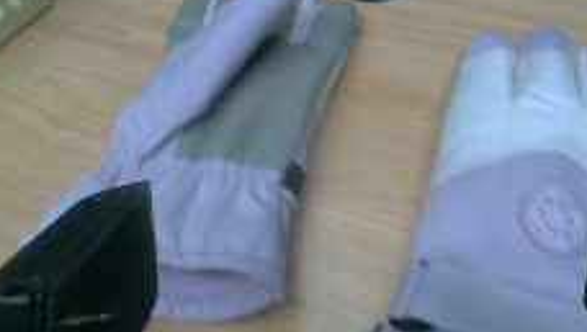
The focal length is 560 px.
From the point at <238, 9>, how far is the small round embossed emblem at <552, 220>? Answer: 18.6 cm
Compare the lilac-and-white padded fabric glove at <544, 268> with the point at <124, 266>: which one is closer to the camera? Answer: the point at <124, 266>
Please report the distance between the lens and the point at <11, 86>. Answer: 37.1 cm
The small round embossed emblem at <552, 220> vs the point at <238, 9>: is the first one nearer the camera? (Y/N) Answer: Y
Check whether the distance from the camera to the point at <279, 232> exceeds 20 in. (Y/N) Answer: N
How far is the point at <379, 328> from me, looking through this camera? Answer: 21.3 cm
